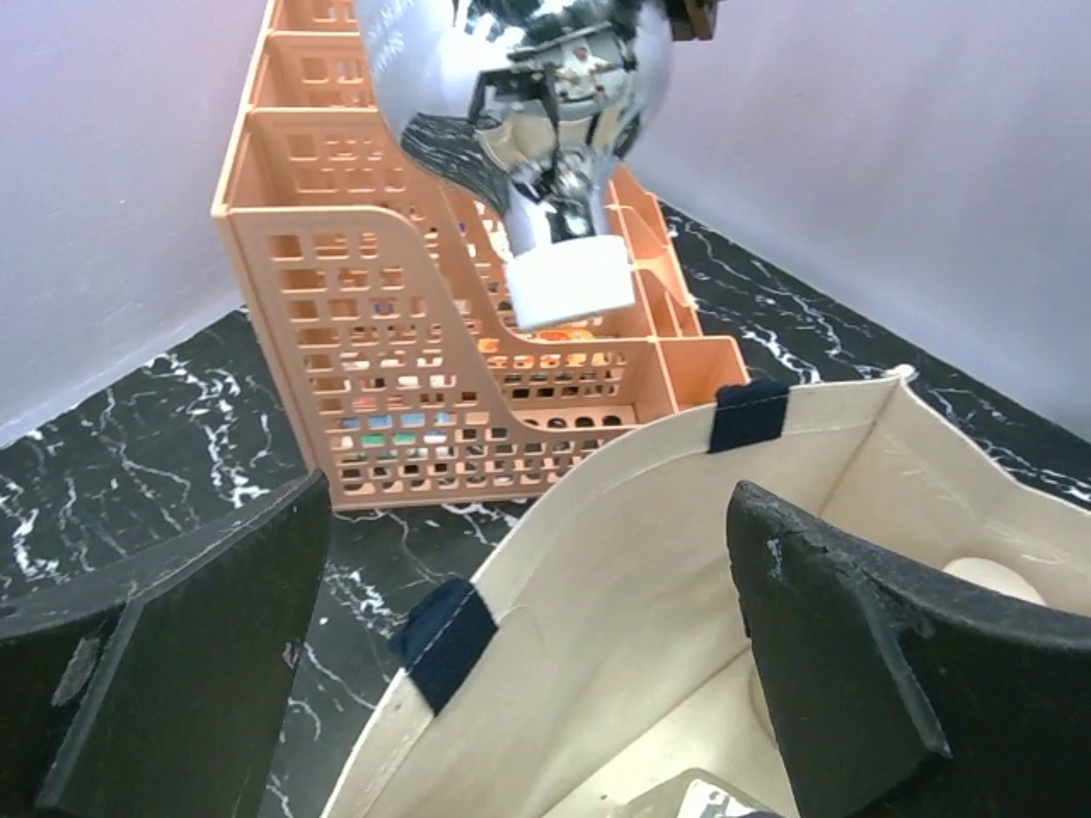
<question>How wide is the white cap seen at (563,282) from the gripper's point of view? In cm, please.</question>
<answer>Just about 2 centimetres.</answer>
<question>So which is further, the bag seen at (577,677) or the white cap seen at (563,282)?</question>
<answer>The bag is further away.</answer>
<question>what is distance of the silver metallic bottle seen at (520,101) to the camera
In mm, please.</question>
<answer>Around 148 millimetres.</answer>
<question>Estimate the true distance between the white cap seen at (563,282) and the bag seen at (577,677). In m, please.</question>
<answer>About 0.27 metres, straight-line.</answer>
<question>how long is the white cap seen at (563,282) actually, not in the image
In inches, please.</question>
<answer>1 inch or so.</answer>
